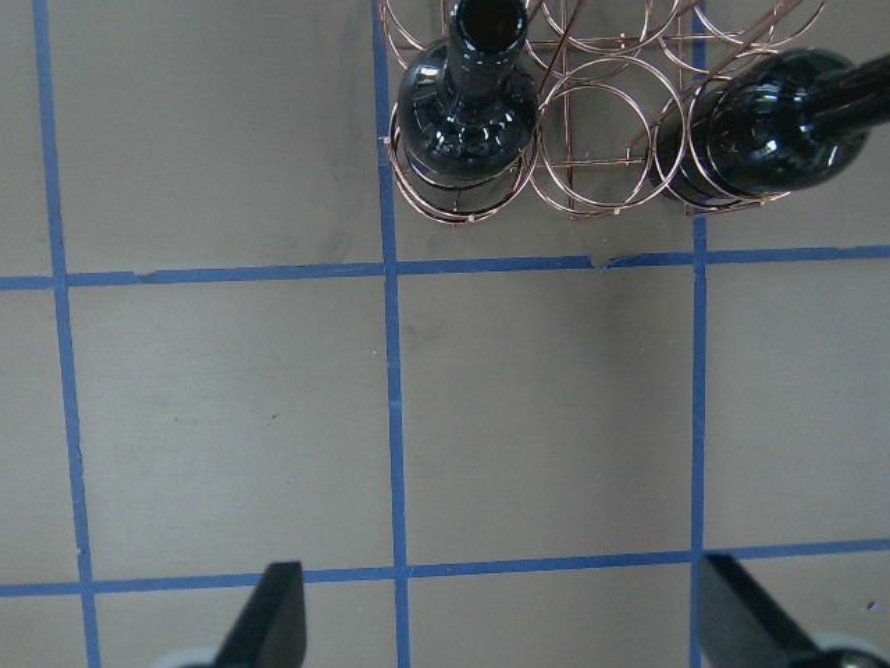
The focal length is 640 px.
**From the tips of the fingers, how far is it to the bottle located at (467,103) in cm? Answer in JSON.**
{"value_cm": 20.7}

